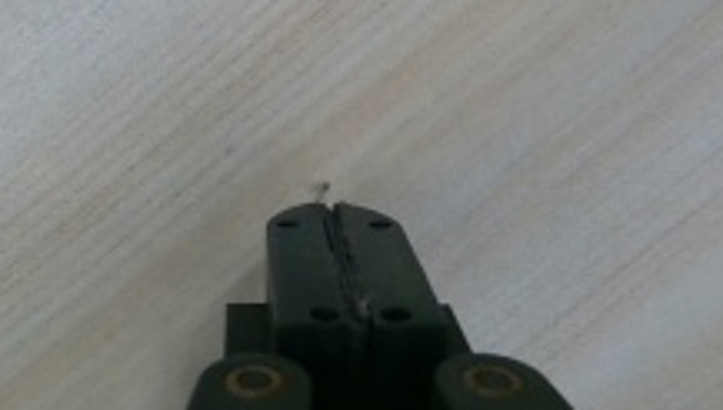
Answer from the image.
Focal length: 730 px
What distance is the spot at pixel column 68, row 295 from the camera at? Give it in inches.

4.9 inches

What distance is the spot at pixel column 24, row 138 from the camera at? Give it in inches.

4.7 inches

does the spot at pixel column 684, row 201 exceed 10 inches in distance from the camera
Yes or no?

No

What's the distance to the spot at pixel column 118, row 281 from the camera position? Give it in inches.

5.0 inches

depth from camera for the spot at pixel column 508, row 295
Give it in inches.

5.5 inches

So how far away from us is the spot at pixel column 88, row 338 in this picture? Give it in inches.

5.0 inches

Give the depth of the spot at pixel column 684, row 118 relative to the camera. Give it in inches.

5.5 inches

